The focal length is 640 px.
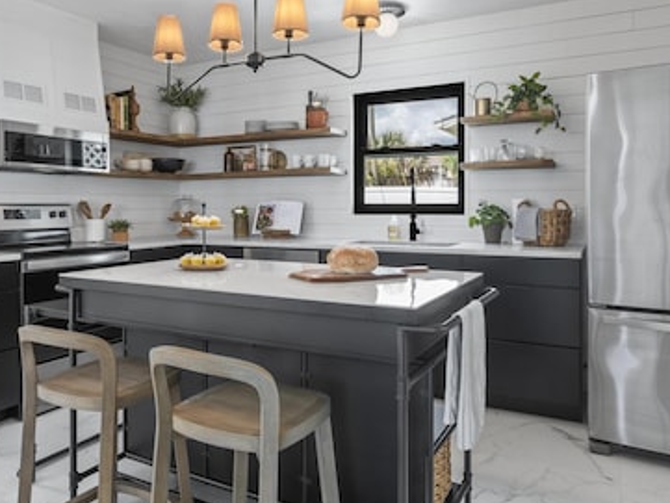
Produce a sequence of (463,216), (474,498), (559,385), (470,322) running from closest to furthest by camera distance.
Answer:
(470,322) < (474,498) < (559,385) < (463,216)

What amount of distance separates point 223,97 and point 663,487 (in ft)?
13.8

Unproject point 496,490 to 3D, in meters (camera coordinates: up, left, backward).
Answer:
(-1.03, -0.69, -2.94)

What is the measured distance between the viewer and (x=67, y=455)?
320 cm

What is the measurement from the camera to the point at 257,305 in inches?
81.7

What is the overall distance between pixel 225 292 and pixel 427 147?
118 inches

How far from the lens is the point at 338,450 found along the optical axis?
2.41 meters

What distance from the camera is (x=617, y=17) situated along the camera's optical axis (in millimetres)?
4097

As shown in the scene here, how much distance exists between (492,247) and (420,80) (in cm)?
142

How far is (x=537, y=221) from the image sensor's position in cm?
413

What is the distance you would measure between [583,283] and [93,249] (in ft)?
9.91

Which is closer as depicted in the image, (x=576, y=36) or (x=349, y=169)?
(x=576, y=36)

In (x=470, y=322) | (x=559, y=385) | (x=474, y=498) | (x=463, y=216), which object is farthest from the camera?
(x=463, y=216)

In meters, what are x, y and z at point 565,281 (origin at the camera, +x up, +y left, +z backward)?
(-0.16, -1.30, -3.77)

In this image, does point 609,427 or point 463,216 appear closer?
point 609,427

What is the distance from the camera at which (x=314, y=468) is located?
97.1 inches

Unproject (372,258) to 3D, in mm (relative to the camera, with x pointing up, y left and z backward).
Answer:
(-24, -138, -2484)

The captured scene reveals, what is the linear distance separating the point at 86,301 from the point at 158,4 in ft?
7.77

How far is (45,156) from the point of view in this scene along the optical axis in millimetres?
3990

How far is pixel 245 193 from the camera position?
553 cm

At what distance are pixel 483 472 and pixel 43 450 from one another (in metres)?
2.17

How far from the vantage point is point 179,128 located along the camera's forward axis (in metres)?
5.39

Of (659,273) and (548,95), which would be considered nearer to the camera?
(659,273)
